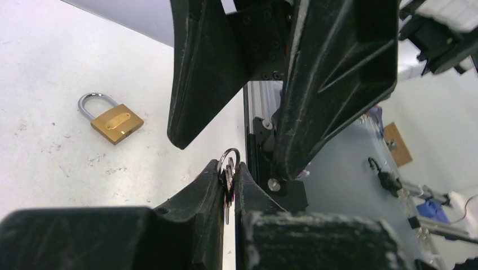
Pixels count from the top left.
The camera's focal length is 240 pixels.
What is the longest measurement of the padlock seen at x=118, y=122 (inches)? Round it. 4 inches
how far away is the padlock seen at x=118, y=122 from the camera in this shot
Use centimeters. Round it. 40 centimeters
